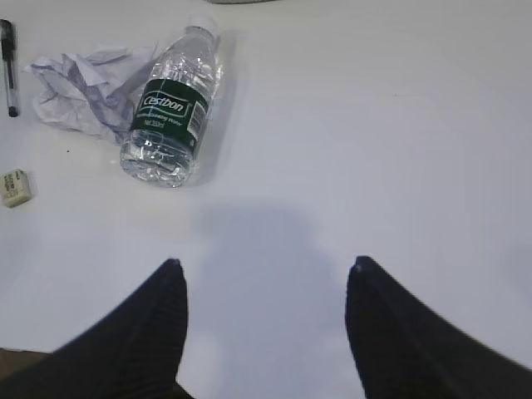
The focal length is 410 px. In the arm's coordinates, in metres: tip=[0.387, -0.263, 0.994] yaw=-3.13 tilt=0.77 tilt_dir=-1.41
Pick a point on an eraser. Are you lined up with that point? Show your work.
Eraser: pixel (15, 188)
Where the gripper would land, going straight down: (298, 304)
Error right in the image ≈ -0.266 m
Error up in the image ≈ 0.111 m
Image right, in the arm's axes = (cos(yaw), sin(yaw)) = (cos(-3.13), sin(-3.13)) = (-1.000, -0.012)
Image up, in the arm's axes = (-sin(yaw), cos(yaw)) = (0.012, -1.000)
Move = error right * image right + error up * image up = -0.266 * (-1.000, -0.012) + 0.111 * (0.012, -1.000) = (0.267, -0.108) m
Target = tip + move = (0.387, -0.263) + (0.267, -0.108) = (0.654, -0.371) m
Length of the move = sqrt(0.267^2 + (-0.108)^2) = 0.288 m
Lined up (within 0.02 m)? 0.288 >= 0.02, so no
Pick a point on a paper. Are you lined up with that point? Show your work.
Paper: pixel (78, 87)
Where the gripper would land, going straight down: (298, 304)
Error right in the image ≈ -0.173 m
Error up in the image ≈ 0.173 m
Image right, in the arm's axes = (cos(yaw), sin(yaw)) = (cos(-3.13), sin(-3.13)) = (-1.000, -0.012)
Image up, in the arm's axes = (-sin(yaw), cos(yaw)) = (0.012, -1.000)
Move = error right * image right + error up * image up = -0.173 * (-1.000, -0.012) + 0.173 * (0.012, -1.000) = (0.175, -0.171) m
Target = tip + move = (0.387, -0.263) + (0.175, -0.171) = (0.562, -0.434) m
Length of the move = sqrt(0.175^2 + (-0.171)^2) = 0.245 m
Lined up (within 0.02 m)? 0.245 >= 0.02, so no
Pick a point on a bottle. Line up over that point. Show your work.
Bottle: pixel (170, 105)
Where the gripper would land, going straight down: (298, 304)
Error right in the image ≈ -0.101 m
Error up in the image ≈ 0.163 m
Image right, in the arm's axes = (cos(yaw), sin(yaw)) = (cos(-3.13), sin(-3.13)) = (-1.000, -0.012)
Image up, in the arm's axes = (-sin(yaw), cos(yaw)) = (0.012, -1.000)
Move = error right * image right + error up * image up = -0.101 * (-1.000, -0.012) + 0.163 * (0.012, -1.000) = (0.103, -0.162) m
Target = tip + move = (0.387, -0.263) + (0.103, -0.162) = (0.490, -0.425) m
Length of the move = sqrt(0.103^2 + (-0.162)^2) = 0.192 m
Lined up before the move (within 0.02 m)? 0.192 >= 0.02, so no
